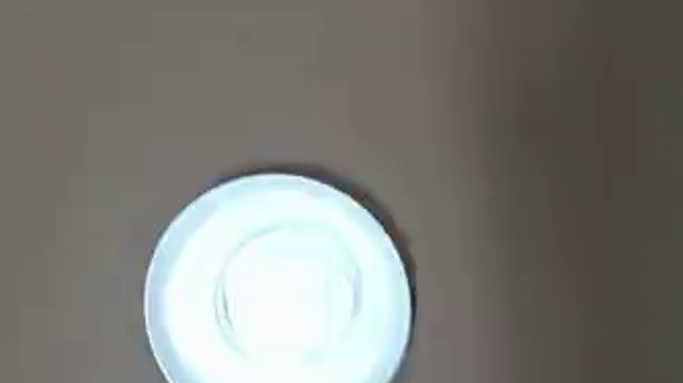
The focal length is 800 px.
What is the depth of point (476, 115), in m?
0.555
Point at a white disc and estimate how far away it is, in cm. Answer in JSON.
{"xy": [275, 279], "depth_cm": 56.5}
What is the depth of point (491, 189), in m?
0.558
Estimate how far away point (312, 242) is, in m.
0.561
